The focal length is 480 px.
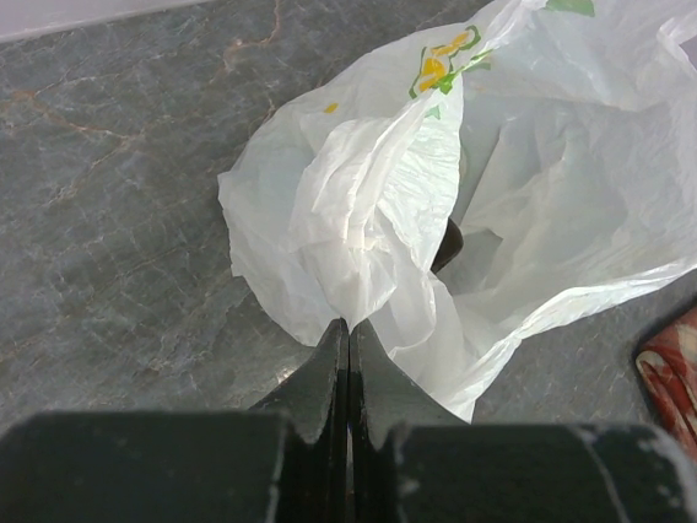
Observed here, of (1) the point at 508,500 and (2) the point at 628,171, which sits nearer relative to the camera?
(1) the point at 508,500

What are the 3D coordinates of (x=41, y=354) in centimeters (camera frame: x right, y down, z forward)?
(-21.4, 6.4, 33.3)

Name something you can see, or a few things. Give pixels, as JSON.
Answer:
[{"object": "bag", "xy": [520, 182]}, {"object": "dark fruit", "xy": [450, 243]}]

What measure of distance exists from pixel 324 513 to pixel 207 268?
0.350m

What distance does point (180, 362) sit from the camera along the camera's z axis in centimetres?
36.7

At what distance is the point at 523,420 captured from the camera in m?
0.484

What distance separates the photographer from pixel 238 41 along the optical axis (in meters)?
0.435

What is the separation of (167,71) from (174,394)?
0.263 metres

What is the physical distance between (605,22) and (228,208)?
299mm

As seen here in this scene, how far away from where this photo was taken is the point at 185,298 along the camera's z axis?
37.8cm

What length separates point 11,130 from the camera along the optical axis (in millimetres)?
351

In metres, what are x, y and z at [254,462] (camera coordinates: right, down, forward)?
(-0.006, 0.013, 0.032)

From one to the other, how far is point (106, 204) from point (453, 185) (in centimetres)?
27.2

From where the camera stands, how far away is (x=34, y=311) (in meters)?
0.336

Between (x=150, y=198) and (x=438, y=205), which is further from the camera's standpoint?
(x=150, y=198)

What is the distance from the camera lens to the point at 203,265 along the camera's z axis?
1.271ft

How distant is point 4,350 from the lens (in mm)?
325

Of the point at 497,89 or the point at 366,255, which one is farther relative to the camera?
the point at 497,89
